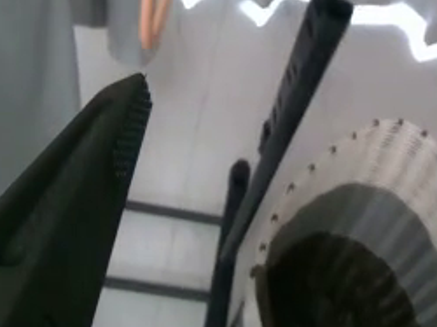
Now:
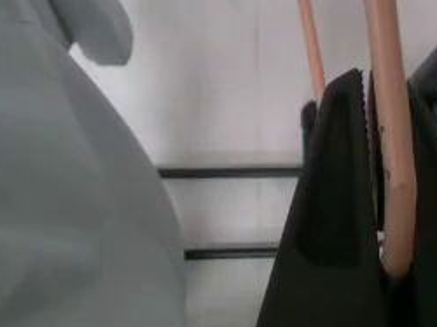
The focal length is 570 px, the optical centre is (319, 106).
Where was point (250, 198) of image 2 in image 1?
[163, 239]
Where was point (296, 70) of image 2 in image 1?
[236, 134]
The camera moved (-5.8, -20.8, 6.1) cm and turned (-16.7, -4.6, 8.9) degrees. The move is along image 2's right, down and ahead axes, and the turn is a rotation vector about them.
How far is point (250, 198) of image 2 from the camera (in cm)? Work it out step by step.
In image 1: (163, 239)
Lens distortion: small
Corrected for the turn = (163, 239) rotated by (16.7, 4.6, -8.9) degrees = (224, 88)
Parallax in y = 88 - 198 = -110 px
Pixels from centre = 88 - 106 = -18 px
Depth = (focal length * move down - pixels from centre * move ahead) / parallax = (570 * (-20.8) - (-18) * 6.1) / (-110) = (-11856 - (-109.8)) / (-110) = -11746.2 / (-110) = 106.8 cm
